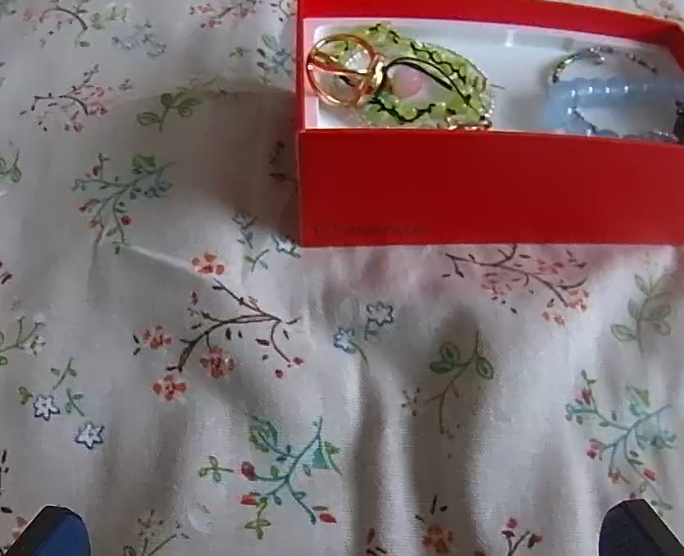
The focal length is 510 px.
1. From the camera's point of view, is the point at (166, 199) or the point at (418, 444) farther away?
The point at (166, 199).
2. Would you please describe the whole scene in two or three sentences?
An open red box with a white interior sits on a wrinkled, flower-printed cloth. Inside it are beaded pieces that look like jewellery, some green and some light blue, along with a gold-coloured ring-shaped item. Two dark blue tips, probably the gripper's, show at the bottom corners of the photo.
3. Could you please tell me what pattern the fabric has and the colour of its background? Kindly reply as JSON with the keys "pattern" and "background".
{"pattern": "floral sprigs", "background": "white"}
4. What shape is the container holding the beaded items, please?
It is rectangular.
